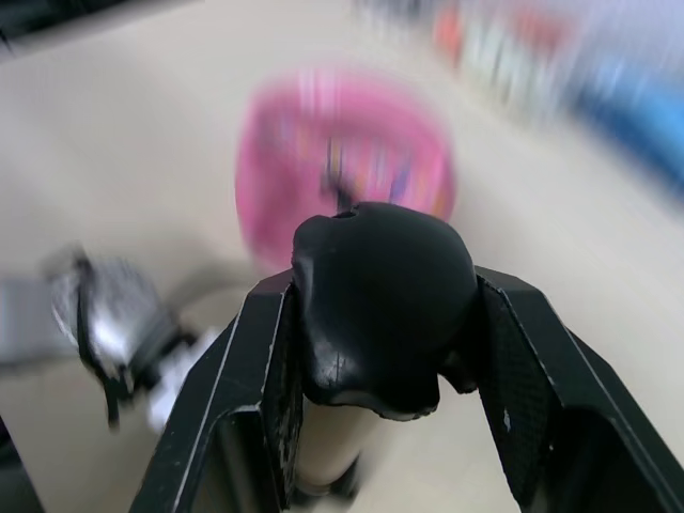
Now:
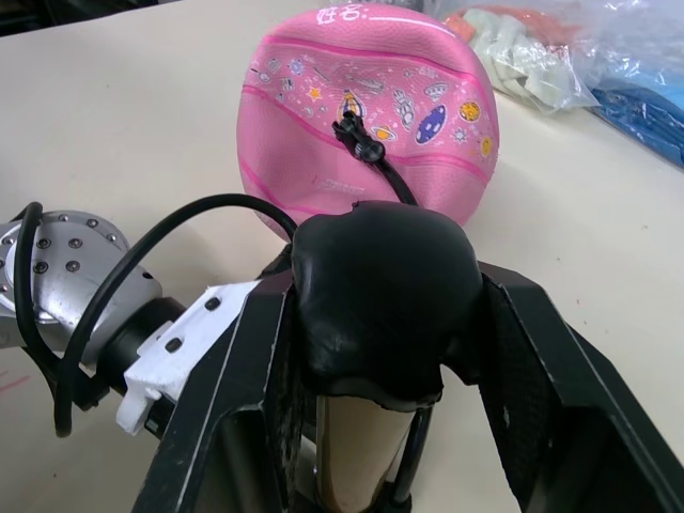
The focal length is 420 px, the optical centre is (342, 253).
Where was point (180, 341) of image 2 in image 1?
hidden
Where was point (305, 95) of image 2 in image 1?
[290, 154]
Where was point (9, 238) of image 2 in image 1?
[71, 297]
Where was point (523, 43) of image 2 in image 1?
[509, 52]
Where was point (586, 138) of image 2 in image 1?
[563, 147]
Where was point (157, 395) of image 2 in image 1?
hidden
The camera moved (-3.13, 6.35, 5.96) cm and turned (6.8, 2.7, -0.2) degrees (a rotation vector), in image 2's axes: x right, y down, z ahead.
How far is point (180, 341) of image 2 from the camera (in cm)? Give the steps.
Match in image 1: hidden, so can't triangulate
Depth ≈ 14.9 cm
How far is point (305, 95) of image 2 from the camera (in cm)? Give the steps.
Match in image 1: (290, 154)
Lens distortion: small
Without the rotation = (290, 154) rotated by (-6.8, -2.7, 0.2) degrees = (271, 205)
Disparity in y = 205 - 95 = 110 px
Pixels from centre = 205 - 253 = -48 px
Depth = (focal length × move down - pixels from centre × move ahead) / disparity = (420 × 6.35 - (-48) × 5.96) / 110 = (2667 - (-286.08)) / 110 = 2953.08 / 110 = 26.8 cm
